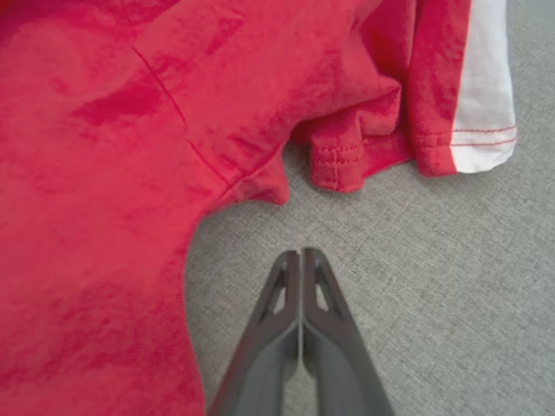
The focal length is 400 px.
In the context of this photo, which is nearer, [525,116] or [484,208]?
[484,208]

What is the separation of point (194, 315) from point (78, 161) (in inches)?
2.54

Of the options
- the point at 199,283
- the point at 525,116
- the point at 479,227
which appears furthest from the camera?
the point at 525,116

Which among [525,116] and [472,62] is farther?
[525,116]

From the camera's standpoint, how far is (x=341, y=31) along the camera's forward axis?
11.5 cm

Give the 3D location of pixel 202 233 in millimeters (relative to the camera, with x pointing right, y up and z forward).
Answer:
(-25, -9, 137)

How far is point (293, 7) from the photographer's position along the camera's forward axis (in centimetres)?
13.2

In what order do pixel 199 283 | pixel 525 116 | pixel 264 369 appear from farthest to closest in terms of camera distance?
pixel 525 116 → pixel 199 283 → pixel 264 369

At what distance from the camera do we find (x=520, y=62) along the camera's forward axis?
21.8 cm

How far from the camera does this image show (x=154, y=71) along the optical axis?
0.140 metres

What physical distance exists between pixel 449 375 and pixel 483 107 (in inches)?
3.72

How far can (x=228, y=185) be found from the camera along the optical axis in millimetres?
119

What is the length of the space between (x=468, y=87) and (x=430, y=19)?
0.088ft

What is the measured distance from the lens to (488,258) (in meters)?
0.148

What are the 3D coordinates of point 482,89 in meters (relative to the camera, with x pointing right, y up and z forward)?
(0.073, 0.042, 0.140)

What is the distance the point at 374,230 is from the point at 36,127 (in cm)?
12.5

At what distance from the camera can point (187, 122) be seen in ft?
0.440

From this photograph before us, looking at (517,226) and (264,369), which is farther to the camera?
(517,226)

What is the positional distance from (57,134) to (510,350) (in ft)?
0.569

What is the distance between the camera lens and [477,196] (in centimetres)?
16.2

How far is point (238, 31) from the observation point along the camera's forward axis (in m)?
0.138

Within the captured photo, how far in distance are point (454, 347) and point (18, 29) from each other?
199 millimetres

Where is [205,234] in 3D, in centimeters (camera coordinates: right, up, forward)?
(-2.5, -0.9, 13.7)
